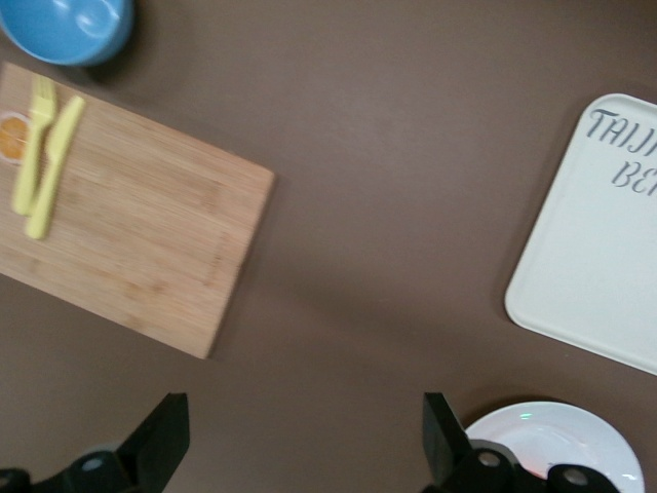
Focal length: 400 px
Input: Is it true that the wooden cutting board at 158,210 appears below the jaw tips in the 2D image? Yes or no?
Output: No.
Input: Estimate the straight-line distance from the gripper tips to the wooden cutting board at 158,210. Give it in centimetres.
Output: The gap from the gripper tips to the wooden cutting board at 158,210 is around 36.3 centimetres.
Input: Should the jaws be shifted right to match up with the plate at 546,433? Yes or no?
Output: Yes.
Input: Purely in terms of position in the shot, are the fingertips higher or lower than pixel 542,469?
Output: In the shot, the fingertips appear higher than pixel 542,469.
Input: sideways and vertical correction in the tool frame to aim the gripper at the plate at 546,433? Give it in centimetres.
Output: The sideways and vertical offset from the gripper's axis to the plate at 546,433 is 26.3 centimetres to the right and 17.9 centimetres down.
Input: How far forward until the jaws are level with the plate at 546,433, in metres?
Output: The approach-axis offset between the TCP and the plate at 546,433 is 0.286 metres.
